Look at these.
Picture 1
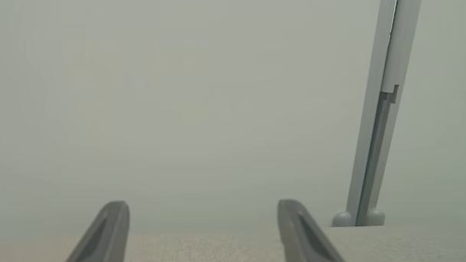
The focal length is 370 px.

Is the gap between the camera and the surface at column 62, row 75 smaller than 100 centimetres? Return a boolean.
true
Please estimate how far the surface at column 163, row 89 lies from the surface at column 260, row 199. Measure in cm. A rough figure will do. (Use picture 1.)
29 centimetres
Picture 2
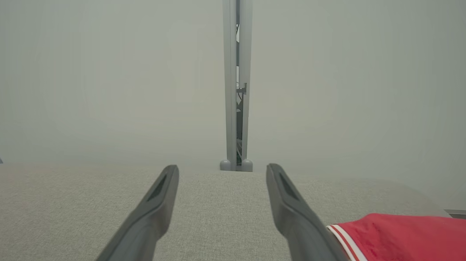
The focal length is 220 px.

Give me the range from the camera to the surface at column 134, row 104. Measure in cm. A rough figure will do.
71 centimetres
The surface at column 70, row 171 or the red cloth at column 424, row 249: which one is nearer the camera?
the red cloth at column 424, row 249
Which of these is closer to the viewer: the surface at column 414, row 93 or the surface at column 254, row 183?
the surface at column 254, row 183
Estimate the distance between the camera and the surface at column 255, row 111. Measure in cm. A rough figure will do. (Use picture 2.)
70 centimetres
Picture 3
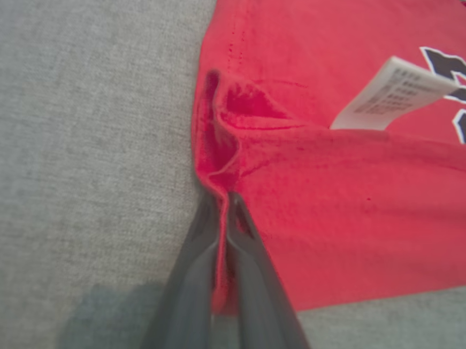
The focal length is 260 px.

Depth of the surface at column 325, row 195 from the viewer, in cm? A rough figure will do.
10 centimetres
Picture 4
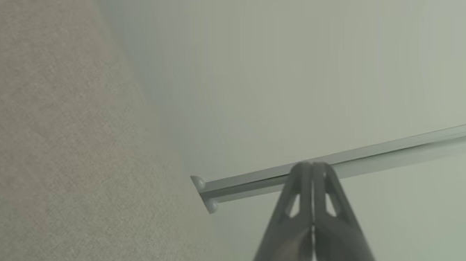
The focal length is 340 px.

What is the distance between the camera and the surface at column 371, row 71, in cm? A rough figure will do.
61 centimetres
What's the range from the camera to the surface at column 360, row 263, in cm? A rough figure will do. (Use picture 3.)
10 centimetres
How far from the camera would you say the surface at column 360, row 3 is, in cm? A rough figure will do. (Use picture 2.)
58 centimetres
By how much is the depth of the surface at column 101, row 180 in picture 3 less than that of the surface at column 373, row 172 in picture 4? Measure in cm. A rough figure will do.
63 centimetres
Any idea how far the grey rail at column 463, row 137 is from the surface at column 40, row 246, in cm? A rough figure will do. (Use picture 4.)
74 centimetres
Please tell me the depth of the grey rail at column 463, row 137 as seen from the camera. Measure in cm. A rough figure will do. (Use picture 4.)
64 centimetres
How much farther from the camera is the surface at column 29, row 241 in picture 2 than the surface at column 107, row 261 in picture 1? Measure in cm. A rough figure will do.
18 centimetres
